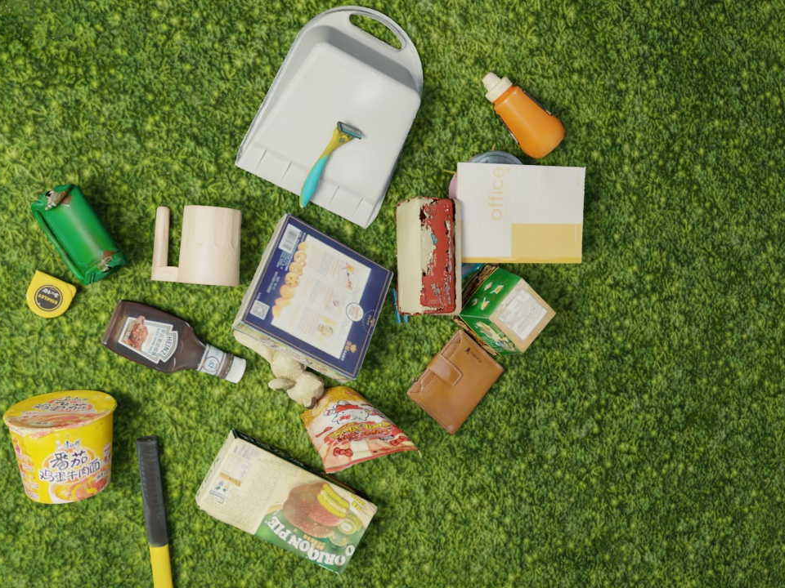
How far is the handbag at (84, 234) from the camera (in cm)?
95.9
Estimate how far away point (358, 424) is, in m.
0.982
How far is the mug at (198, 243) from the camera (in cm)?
102.1
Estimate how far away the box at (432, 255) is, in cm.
107.8
